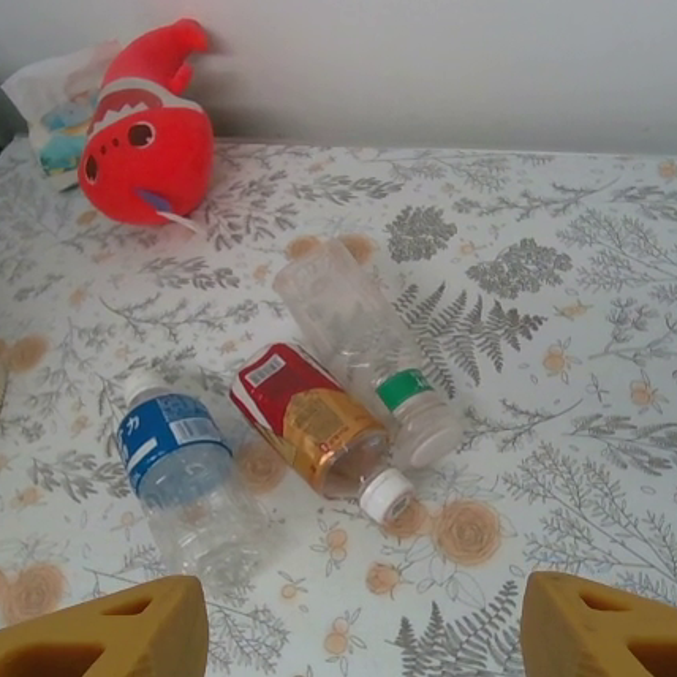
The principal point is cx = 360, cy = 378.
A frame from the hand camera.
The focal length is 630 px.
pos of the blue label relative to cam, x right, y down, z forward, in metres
(-0.117, 0.028, 0.385)
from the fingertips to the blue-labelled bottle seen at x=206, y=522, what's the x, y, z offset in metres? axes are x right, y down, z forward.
(-0.096, 0.055, 0.291)
